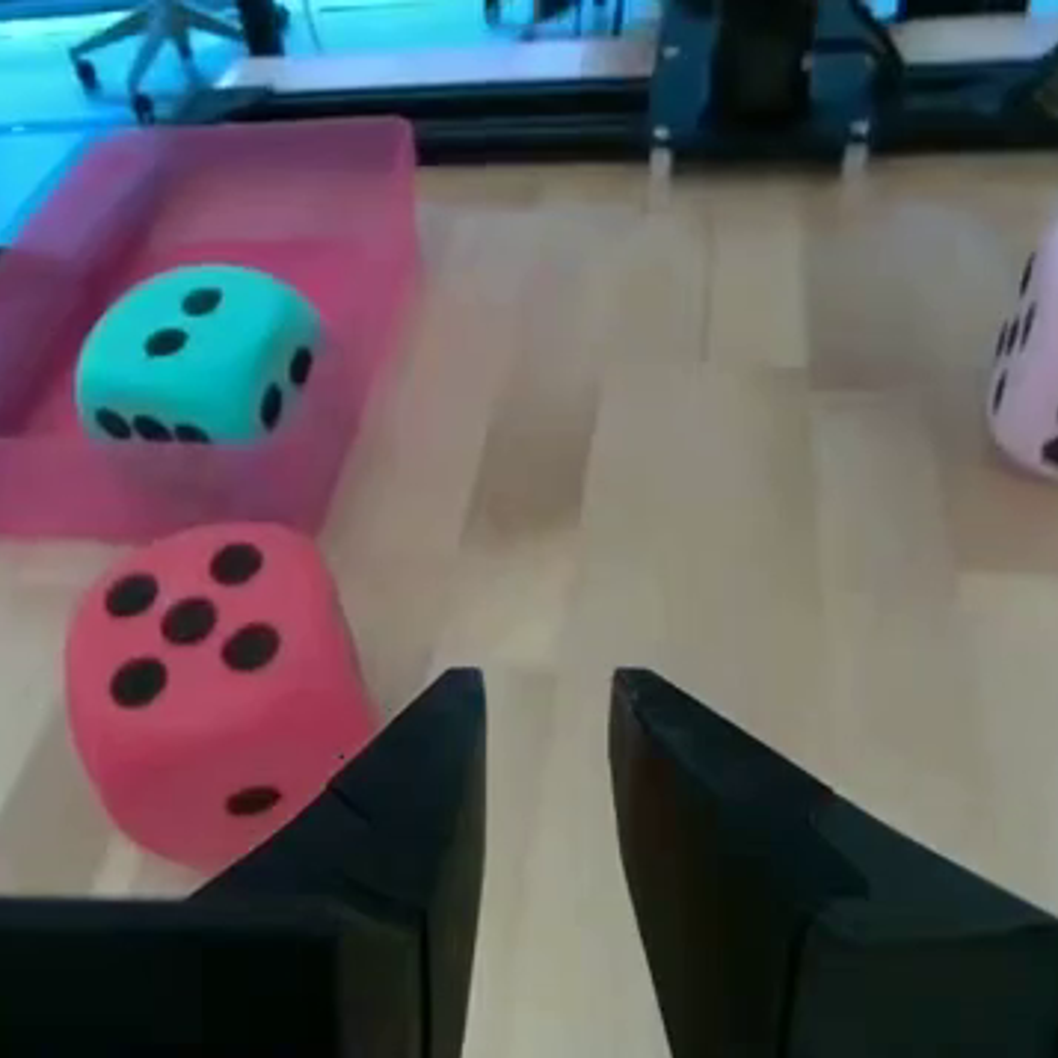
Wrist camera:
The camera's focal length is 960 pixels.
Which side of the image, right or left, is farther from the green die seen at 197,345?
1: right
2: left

1

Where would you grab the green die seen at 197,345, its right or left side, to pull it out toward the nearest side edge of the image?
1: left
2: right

1

